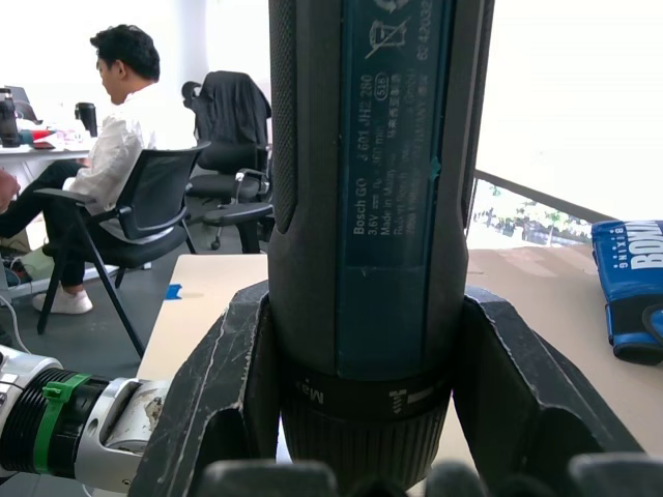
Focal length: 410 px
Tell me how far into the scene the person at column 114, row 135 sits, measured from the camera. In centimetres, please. About 138 centimetres.
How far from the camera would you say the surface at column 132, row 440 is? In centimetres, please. About 21 centimetres.
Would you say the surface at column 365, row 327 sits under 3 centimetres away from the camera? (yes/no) No.
